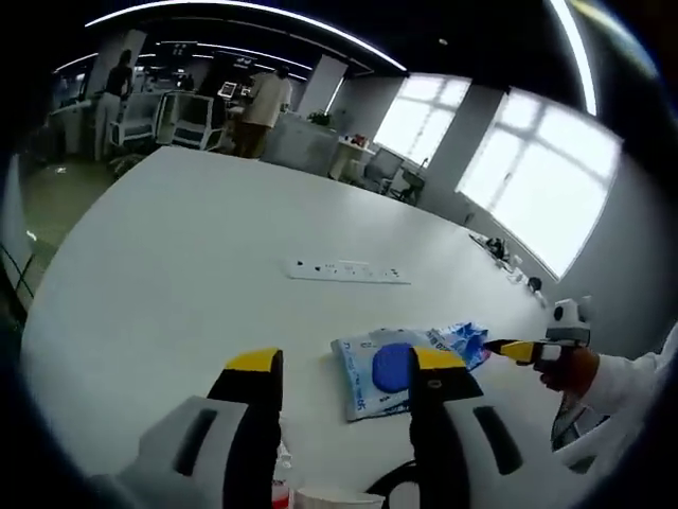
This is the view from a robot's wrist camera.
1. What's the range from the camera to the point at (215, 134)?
The depth is 173.5 cm.
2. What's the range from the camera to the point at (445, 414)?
The depth is 5.4 cm.
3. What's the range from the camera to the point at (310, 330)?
The depth is 29.1 cm.
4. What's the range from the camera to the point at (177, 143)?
The depth is 154.2 cm.
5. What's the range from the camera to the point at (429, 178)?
The depth is 292.5 cm.
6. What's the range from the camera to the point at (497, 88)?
The depth is 186.7 cm.
